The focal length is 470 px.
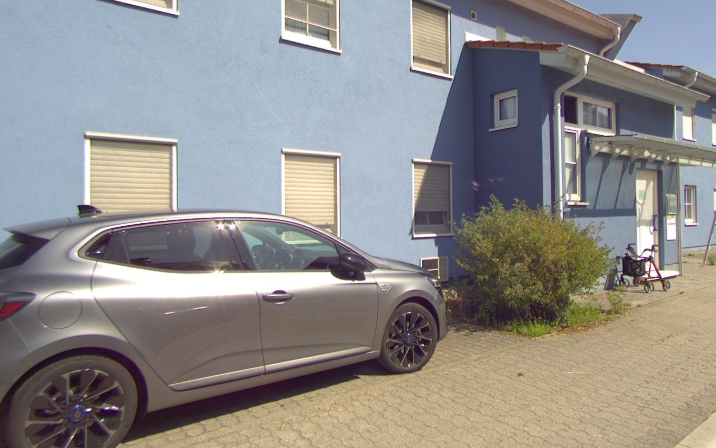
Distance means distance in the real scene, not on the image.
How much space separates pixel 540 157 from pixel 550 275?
8.54ft

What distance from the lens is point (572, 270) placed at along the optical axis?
5868 mm

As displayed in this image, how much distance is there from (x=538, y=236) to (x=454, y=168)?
2.94 m

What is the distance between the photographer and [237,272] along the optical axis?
4931 mm

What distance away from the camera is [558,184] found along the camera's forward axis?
770 centimetres

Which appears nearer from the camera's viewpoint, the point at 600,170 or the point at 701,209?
the point at 600,170

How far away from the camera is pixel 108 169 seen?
5.53m

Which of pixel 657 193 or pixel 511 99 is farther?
pixel 657 193

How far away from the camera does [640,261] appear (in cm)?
839

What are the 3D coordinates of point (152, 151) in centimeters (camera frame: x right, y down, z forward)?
(-245, -84, 577)

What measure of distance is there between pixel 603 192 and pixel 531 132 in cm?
204

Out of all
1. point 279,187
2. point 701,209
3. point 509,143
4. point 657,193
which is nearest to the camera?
point 279,187

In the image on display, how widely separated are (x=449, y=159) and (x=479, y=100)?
1306 millimetres

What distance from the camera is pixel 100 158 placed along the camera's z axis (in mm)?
5475

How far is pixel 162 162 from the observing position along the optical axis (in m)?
5.85

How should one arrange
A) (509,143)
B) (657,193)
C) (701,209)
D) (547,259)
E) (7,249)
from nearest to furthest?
(7,249), (547,259), (509,143), (657,193), (701,209)

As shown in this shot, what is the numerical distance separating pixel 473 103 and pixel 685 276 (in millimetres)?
5997

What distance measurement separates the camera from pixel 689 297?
24.9 ft

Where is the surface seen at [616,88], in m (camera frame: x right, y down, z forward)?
(5.00, -2.51, 8.85)

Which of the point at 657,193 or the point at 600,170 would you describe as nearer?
the point at 600,170

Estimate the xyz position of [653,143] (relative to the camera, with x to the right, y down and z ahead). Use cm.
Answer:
(564, -147, 877)

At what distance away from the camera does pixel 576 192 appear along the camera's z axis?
827cm

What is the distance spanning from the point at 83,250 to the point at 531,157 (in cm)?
675
